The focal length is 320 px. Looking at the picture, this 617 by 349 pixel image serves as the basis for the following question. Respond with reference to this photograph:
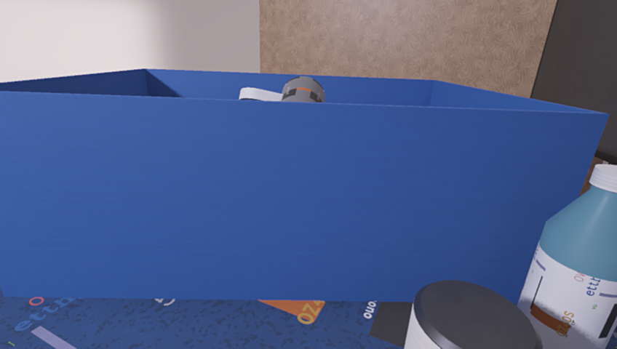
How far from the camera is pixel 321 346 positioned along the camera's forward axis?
0.31 meters

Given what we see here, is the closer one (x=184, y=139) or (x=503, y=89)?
(x=184, y=139)

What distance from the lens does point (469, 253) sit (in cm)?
34.4

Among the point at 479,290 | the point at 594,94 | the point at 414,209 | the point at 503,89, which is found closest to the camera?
the point at 479,290

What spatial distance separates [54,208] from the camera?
12.32 inches

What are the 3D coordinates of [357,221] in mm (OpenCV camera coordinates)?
(50, 48, 327)

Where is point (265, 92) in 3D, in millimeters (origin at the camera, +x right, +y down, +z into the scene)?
(-59, -112, 437)

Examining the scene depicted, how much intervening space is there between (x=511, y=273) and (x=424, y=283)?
96 mm

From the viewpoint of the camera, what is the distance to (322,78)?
656 millimetres

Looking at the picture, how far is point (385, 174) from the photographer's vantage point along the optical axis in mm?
309

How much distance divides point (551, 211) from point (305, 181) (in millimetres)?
255

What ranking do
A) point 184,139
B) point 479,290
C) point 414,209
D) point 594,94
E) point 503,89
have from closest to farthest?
point 479,290 → point 184,139 → point 414,209 → point 594,94 → point 503,89

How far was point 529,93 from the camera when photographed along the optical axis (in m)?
0.86

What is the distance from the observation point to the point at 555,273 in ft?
0.85

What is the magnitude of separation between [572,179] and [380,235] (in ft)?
0.64

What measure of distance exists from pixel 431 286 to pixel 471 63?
0.86m

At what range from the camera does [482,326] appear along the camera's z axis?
19.4 centimetres

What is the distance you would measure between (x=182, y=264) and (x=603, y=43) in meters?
0.71

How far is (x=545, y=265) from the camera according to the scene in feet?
0.88

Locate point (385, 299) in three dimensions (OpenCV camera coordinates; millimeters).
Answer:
(88, 143, 364)

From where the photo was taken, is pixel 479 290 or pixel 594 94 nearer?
pixel 479 290

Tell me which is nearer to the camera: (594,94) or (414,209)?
(414,209)

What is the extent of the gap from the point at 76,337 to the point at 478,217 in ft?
1.35
